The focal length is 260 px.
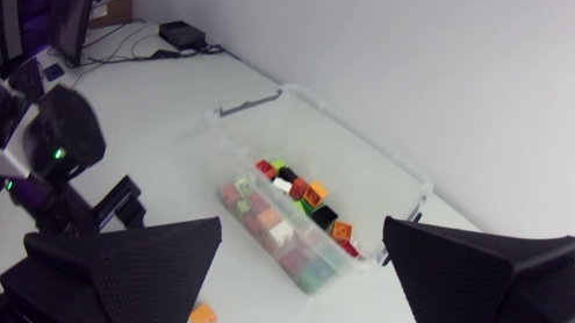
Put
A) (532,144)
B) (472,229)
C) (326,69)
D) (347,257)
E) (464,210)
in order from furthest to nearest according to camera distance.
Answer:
(326,69) > (464,210) > (472,229) > (532,144) > (347,257)

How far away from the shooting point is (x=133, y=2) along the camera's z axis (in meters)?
1.568

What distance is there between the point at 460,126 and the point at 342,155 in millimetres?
297

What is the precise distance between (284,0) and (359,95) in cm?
35.6

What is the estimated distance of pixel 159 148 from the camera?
0.516 meters

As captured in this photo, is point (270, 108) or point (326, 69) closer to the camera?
point (270, 108)

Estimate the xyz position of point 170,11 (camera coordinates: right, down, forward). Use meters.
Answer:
(-0.647, -0.800, 1.156)

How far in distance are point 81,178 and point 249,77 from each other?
1.884 feet

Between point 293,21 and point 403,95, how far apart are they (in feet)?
1.221

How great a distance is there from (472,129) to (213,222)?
55.6cm

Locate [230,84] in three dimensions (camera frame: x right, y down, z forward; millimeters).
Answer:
(-172, -229, 754)

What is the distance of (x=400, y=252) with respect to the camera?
0.086 m

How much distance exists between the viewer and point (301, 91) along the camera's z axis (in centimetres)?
42.3

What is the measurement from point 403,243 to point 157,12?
1.729 meters

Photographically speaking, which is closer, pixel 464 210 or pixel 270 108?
pixel 270 108

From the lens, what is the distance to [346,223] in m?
0.440

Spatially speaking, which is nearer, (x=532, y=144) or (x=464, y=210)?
(x=532, y=144)

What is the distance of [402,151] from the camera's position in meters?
0.603

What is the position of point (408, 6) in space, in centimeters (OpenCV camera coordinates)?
(24.8, -32.7, 44.3)

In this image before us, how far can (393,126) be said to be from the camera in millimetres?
595

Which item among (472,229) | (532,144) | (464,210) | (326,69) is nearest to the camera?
(532,144)

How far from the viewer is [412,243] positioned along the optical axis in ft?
0.253

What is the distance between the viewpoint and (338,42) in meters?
0.605
